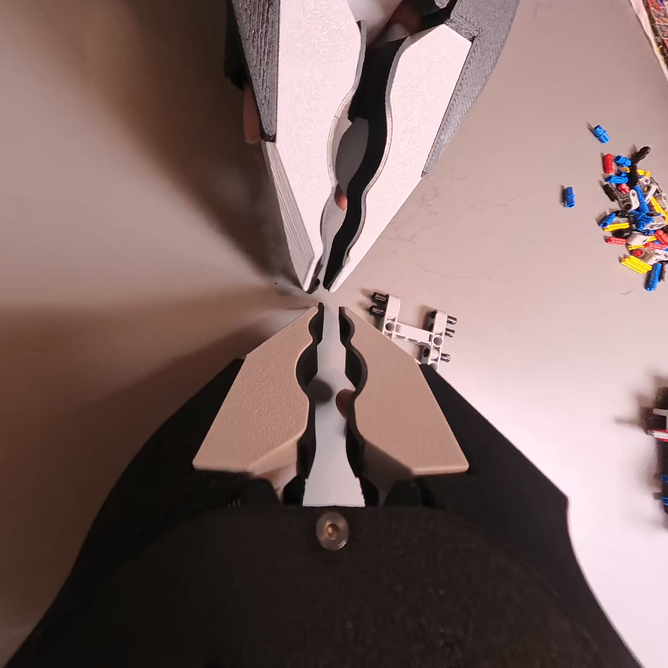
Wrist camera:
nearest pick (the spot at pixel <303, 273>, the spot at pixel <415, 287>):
The spot at pixel <303, 273>.
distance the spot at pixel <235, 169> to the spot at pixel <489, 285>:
7 inches.
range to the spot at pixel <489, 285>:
8 inches.
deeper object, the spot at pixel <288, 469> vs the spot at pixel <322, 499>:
The spot at pixel <322, 499>.
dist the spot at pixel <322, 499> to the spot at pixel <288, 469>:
4 inches.
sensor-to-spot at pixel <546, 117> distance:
9 inches.
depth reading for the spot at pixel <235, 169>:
6 inches.
